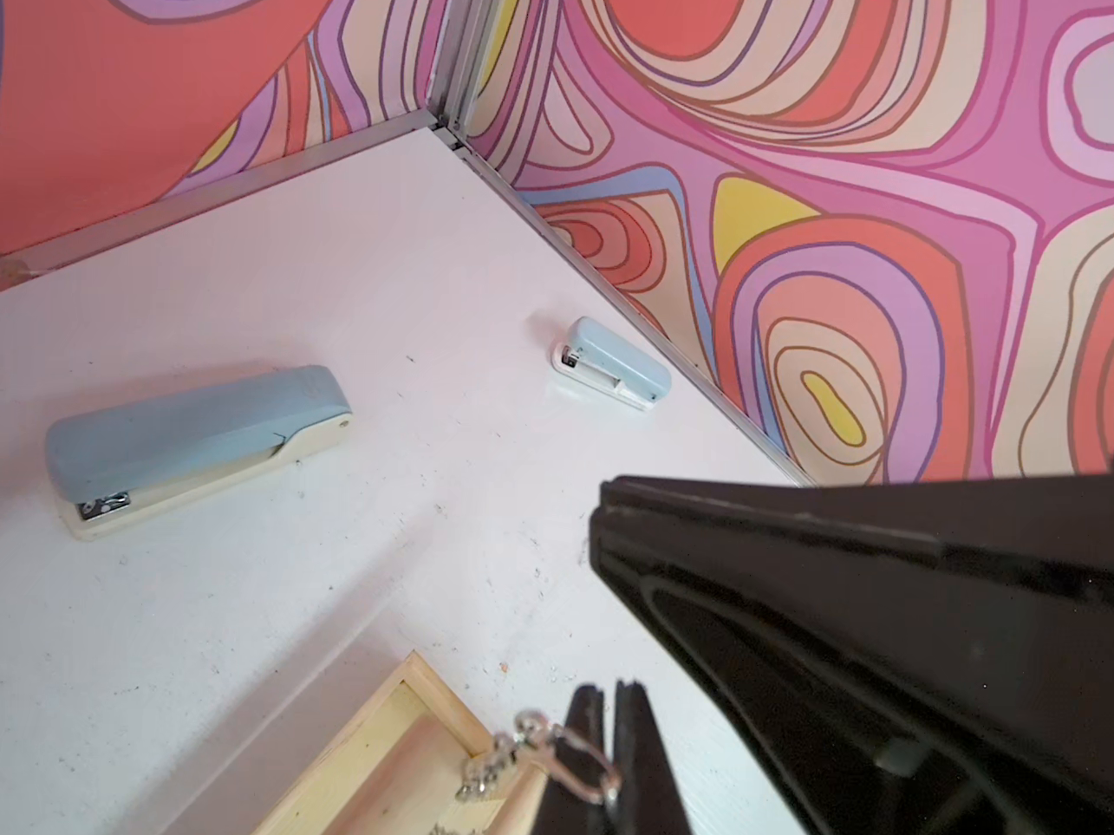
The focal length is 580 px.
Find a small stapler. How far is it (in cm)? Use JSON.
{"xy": [140, 457], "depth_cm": 29.6}
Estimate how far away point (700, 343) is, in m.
0.652
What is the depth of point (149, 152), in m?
0.418
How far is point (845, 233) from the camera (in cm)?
50.5
